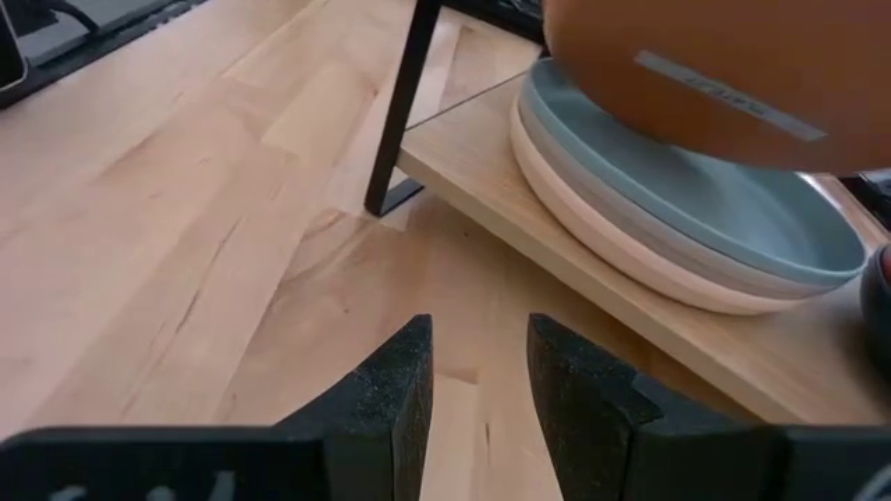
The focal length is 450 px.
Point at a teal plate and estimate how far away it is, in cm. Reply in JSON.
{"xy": [749, 210], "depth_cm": 23.5}
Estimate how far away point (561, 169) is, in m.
0.19
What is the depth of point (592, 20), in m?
0.17
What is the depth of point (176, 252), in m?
0.18
